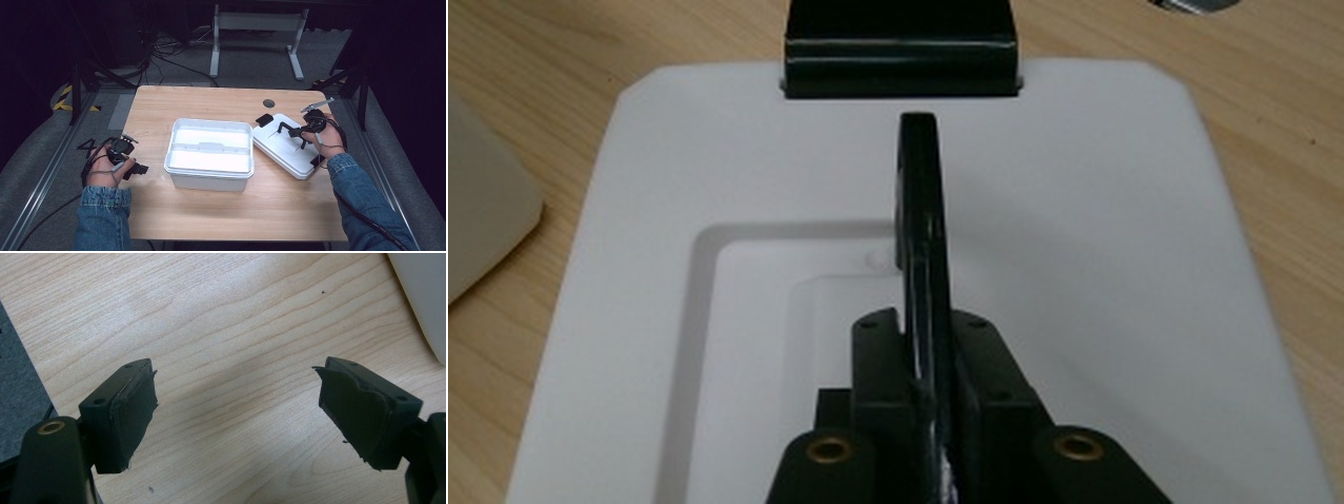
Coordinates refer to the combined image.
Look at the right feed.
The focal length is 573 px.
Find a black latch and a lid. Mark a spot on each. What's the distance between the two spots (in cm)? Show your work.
Black latch: at (901, 51), depth ≈ 18.4 cm
Lid: at (1126, 263), depth ≈ 17.4 cm
Gap across the image ≈ 9.8 cm
Depth gap = 18.4 - 17.4 = 1.0 cm
Straight-line distance = √(gap across the image² + depth gap²) = √(9.8² + 1.0²) = 9.9 cm
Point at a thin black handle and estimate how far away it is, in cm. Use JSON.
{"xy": [919, 208], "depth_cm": 9.6}
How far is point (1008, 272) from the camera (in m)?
0.18
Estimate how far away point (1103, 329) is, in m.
0.17
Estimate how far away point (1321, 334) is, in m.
0.17
